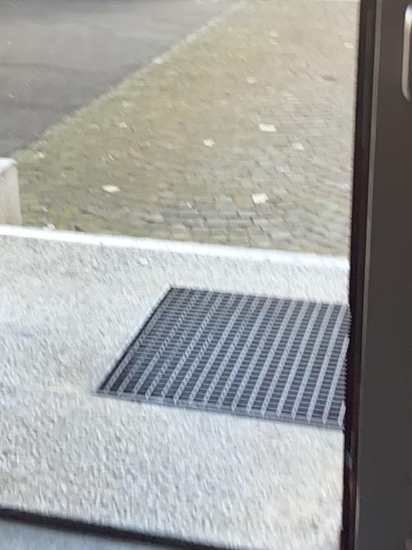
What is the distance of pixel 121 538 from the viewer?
230cm

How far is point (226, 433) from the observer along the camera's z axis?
8.63ft

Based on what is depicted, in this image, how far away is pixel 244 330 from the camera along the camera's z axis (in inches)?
126

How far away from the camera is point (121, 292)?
353 centimetres

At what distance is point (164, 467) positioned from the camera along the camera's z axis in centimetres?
251

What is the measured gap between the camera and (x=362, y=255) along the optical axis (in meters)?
1.80

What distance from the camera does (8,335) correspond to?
10.5 feet

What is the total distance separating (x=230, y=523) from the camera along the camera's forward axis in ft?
7.61

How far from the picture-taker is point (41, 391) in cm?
286
